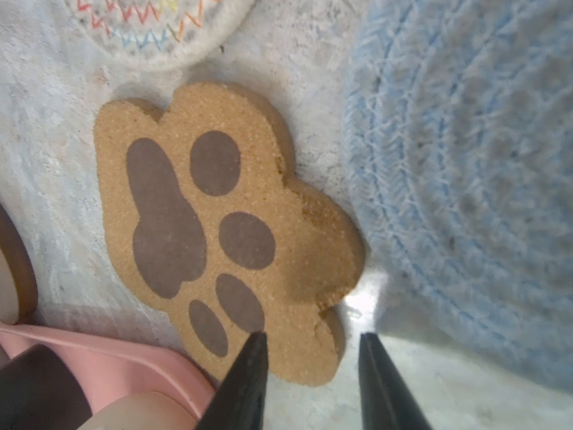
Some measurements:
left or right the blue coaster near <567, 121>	right
